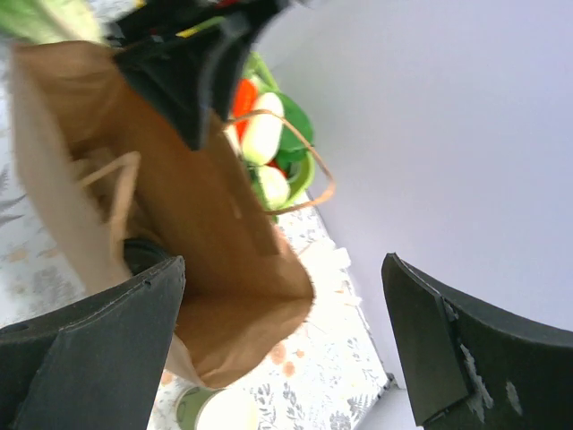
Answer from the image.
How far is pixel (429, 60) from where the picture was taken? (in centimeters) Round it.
Roughly 54 centimeters.

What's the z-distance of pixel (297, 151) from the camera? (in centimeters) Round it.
Roughly 62 centimeters.

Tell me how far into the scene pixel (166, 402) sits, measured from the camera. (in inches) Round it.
Roughly 20 inches.

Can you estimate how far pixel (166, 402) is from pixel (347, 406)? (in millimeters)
Roughly 394 millimeters.

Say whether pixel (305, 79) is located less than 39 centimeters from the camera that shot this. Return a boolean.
False

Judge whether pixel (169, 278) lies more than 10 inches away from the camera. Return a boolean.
False

